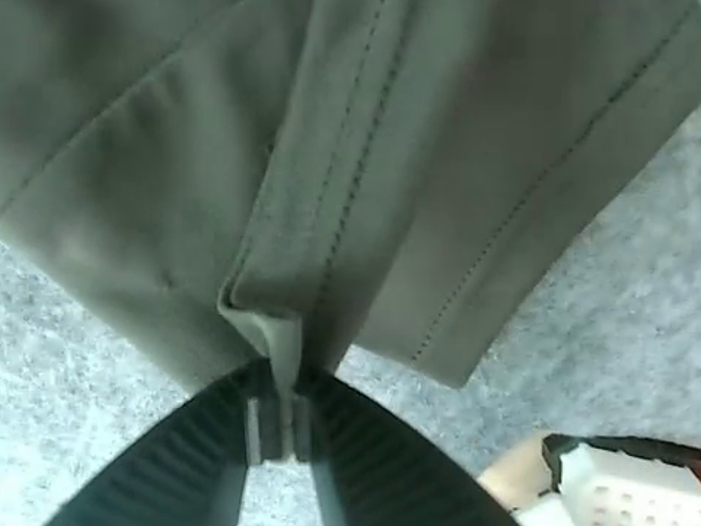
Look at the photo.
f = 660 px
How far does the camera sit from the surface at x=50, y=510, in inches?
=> 8.6in
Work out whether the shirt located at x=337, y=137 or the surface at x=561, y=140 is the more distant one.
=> the surface at x=561, y=140
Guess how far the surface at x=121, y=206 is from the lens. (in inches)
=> 5.8in
